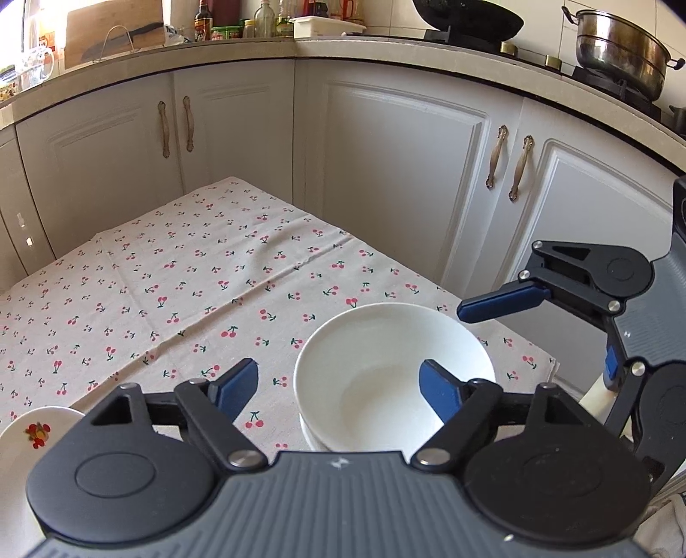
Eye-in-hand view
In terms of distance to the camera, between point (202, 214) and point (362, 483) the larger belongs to point (202, 214).
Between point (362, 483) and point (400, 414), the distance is 14 centimeters.
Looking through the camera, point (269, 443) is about 22 centimeters away.
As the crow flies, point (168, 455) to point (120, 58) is 70 centimeters.
